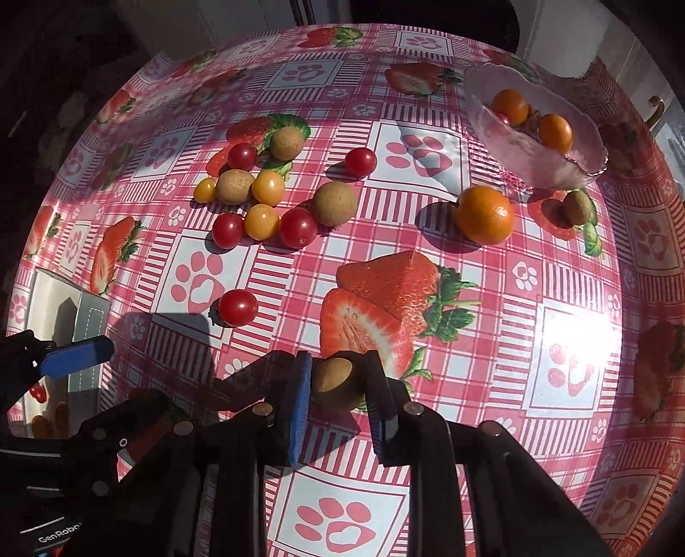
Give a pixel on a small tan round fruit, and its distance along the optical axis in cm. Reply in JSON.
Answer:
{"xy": [335, 381], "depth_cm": 11.5}

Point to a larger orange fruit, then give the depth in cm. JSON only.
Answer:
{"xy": [483, 214], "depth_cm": 11.8}

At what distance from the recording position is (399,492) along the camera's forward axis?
0.372 ft

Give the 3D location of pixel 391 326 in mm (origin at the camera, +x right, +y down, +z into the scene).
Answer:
(29, 18, 137)

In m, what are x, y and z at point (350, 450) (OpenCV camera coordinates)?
(0.008, 0.085, 0.122)

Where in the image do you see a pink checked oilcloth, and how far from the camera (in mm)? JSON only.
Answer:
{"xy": [535, 300], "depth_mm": 130}

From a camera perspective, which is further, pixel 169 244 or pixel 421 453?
pixel 169 244

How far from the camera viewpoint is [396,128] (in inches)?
6.91

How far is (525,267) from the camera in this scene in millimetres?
136

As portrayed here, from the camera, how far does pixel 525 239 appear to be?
140 mm

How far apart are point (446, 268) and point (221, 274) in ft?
0.459

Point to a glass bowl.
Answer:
[552,172]

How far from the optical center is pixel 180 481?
0.047 meters

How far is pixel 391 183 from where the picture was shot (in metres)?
0.162

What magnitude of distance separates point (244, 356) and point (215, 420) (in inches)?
1.85

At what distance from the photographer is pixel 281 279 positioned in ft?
0.507

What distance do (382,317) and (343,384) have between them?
43 millimetres

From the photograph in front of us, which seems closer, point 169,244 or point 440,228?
point 440,228

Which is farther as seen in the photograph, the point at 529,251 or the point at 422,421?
the point at 529,251

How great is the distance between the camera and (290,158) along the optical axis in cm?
17.2

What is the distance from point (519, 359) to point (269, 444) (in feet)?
0.456
